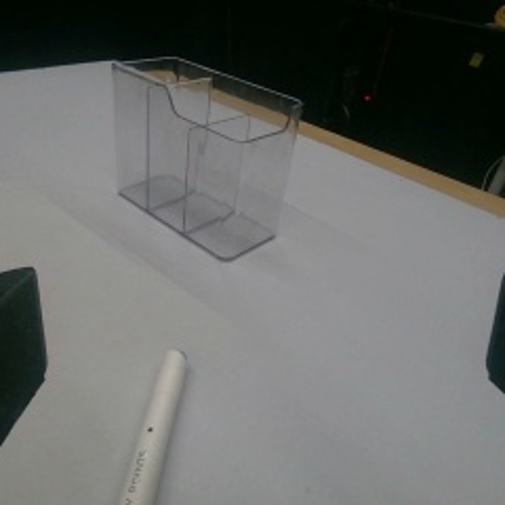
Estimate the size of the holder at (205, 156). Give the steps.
True size ≈ 12.1 cm
Edges: (178, 232), (210, 71)
Size in the image = sqrt((210 - 178)^2 + (232 - 71)^2) = 164 px
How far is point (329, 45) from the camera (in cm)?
164.1
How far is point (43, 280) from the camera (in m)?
0.27
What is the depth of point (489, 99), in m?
1.58
